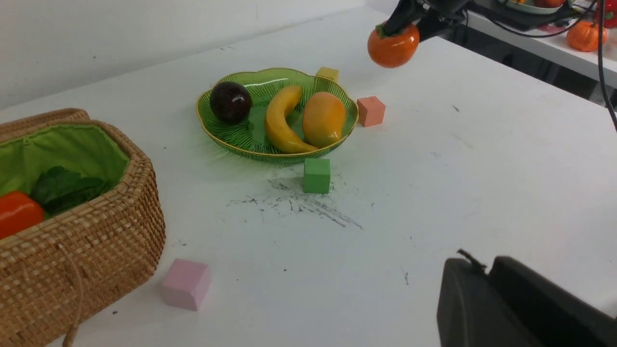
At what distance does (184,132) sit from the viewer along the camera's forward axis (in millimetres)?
676

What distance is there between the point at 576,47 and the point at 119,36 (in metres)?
1.121

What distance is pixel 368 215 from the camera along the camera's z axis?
1.835 feet

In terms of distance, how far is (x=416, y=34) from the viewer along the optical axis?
0.676 m

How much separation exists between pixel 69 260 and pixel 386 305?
1.009 feet

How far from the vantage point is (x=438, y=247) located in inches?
20.65

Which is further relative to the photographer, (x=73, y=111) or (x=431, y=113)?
(x=431, y=113)

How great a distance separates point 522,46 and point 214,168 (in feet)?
3.413

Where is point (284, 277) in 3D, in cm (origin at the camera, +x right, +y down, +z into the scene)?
(-3.1, 11.0, 48.2)

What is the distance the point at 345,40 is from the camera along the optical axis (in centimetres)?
98.3

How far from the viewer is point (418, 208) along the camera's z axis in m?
0.573

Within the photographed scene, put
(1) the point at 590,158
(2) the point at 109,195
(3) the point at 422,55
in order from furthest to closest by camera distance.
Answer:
(3) the point at 422,55 → (1) the point at 590,158 → (2) the point at 109,195

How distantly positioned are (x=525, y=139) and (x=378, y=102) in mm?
249

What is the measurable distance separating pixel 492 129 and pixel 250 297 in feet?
1.650

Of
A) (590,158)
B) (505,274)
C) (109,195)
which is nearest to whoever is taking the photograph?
(505,274)

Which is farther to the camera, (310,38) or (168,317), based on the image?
(310,38)

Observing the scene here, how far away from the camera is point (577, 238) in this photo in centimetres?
54.5

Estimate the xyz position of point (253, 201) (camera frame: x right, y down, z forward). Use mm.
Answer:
(-77, 29, 570)

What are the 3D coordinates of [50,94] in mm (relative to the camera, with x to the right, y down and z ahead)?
(-454, -147, 758)

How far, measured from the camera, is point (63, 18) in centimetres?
70.9

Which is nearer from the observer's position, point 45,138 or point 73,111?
point 45,138

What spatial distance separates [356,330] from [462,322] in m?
0.366

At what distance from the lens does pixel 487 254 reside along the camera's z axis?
518mm
